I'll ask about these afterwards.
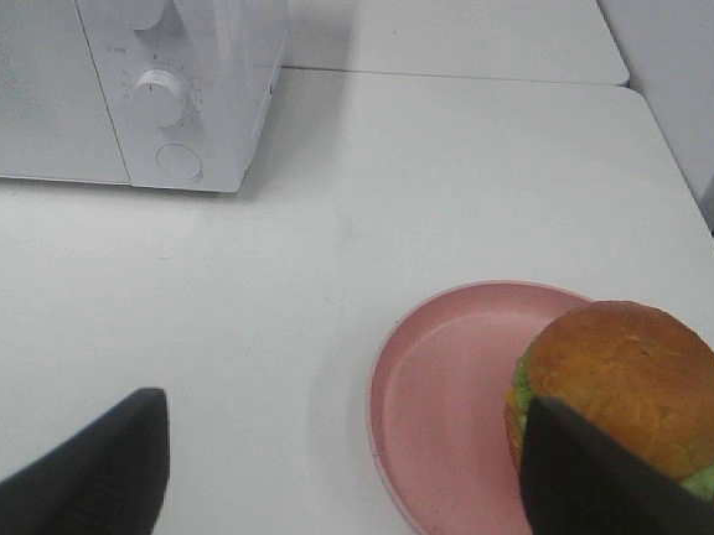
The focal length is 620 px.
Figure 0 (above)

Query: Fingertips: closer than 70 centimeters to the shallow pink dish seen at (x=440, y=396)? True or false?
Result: True.
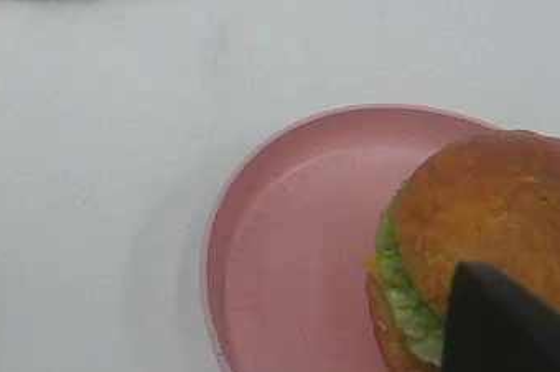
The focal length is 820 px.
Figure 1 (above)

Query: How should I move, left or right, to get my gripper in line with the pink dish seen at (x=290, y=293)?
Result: Right.
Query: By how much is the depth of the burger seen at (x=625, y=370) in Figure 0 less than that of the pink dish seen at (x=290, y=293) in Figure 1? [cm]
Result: 9.4 centimeters.
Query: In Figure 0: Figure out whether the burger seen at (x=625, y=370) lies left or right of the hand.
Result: Right.
